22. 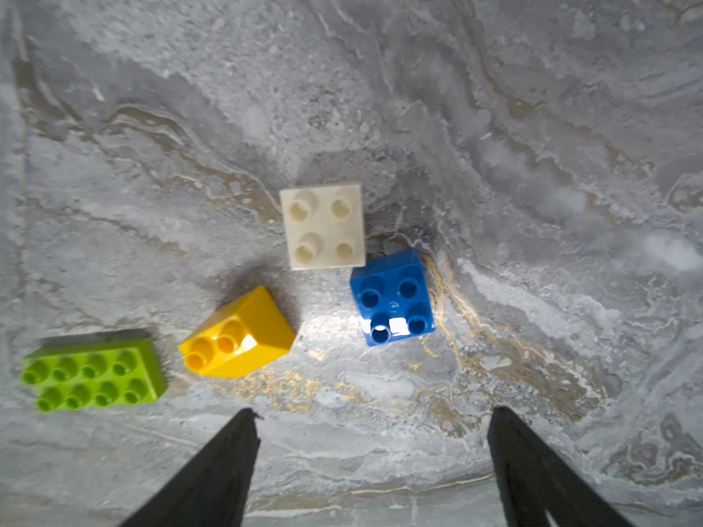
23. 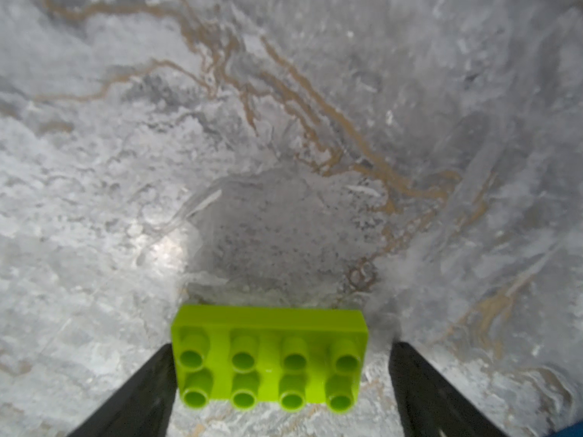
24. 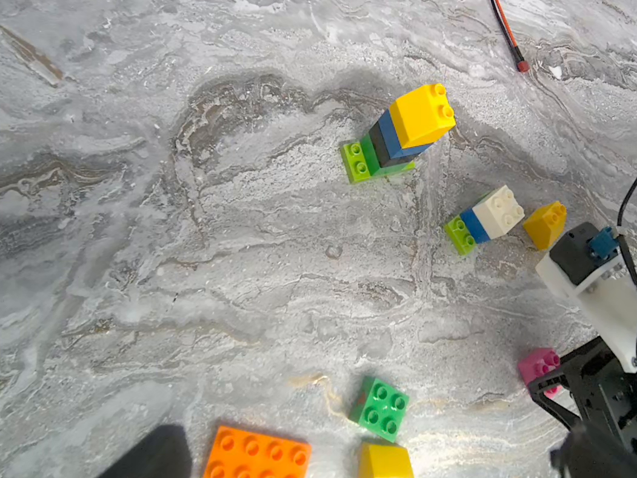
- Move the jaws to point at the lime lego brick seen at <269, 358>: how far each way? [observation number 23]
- You'd go 0.7 cm left and 1.0 cm up.
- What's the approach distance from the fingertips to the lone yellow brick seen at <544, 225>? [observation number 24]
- 29.6 cm from the fingertips.
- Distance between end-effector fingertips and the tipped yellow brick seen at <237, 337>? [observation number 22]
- Around 6.8 cm to the tipped yellow brick seen at <237, 337>.
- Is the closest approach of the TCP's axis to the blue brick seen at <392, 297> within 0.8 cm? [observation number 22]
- Nope
